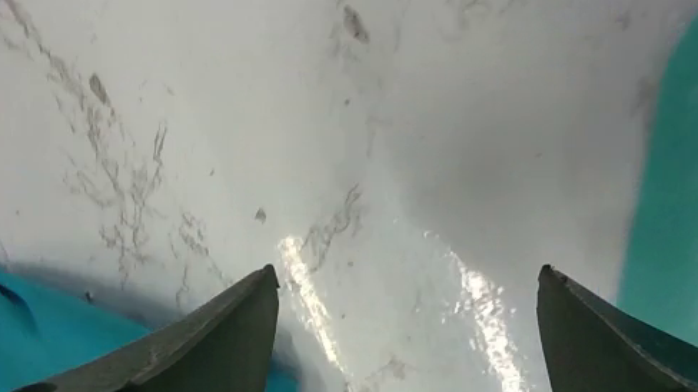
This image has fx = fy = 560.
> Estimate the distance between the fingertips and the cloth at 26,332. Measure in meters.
0.219 meters away.
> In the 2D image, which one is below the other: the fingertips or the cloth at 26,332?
In the 2D image, the cloth at 26,332 is below the fingertips.
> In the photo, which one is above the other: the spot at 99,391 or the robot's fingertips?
In the photo, the robot's fingertips are above the spot at 99,391.
